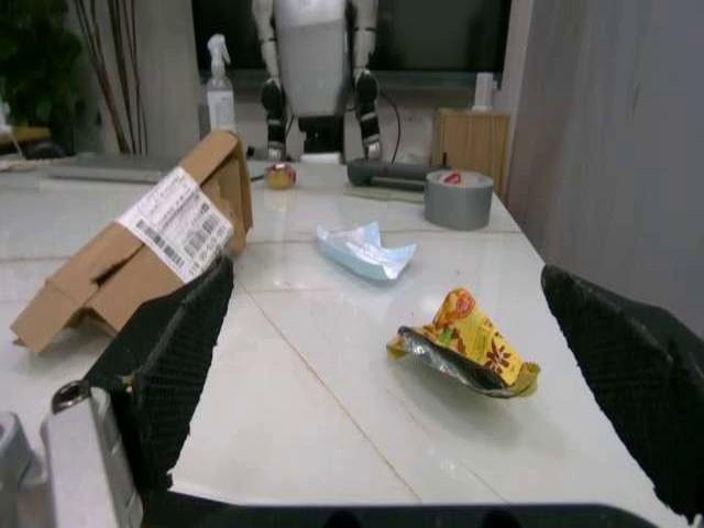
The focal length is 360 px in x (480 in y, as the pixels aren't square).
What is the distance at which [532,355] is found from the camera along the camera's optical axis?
0.950 feet

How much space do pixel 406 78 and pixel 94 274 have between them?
2174mm

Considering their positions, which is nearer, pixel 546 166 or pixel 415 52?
pixel 546 166

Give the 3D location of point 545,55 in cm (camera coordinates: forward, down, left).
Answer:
(164.2, -73.3, -91.2)

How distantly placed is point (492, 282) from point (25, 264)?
1.783 ft

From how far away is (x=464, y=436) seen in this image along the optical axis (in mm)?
225

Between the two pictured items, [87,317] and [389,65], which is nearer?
[87,317]

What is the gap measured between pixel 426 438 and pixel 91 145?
3478mm

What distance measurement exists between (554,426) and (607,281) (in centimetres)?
107.6

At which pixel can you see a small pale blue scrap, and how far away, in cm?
[365,250], 42.2 cm

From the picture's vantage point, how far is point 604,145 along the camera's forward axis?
3.724 ft

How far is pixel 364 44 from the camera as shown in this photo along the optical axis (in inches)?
37.98

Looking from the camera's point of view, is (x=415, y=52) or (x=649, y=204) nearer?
(x=649, y=204)

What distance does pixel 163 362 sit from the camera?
0.077 metres

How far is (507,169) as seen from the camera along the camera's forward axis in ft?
6.897

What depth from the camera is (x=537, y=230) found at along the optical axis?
5.318 ft

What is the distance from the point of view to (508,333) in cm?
31.4

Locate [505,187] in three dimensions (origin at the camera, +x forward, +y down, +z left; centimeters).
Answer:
(211.5, -35.0, -93.3)
